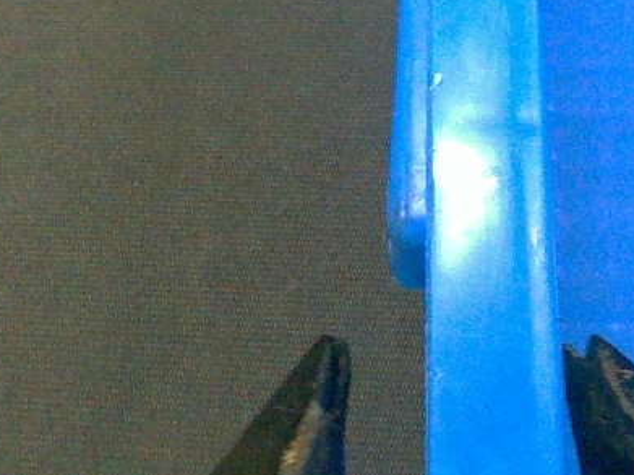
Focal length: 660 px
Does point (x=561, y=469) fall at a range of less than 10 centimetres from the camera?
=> yes
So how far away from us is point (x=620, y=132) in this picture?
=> 23.3 centimetres or so.
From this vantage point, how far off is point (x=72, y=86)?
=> Its depth is about 30.1 centimetres.
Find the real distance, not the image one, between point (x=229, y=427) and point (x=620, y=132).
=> I get 17.8 centimetres.
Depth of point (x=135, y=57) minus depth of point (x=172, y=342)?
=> Just about 5.0 centimetres.
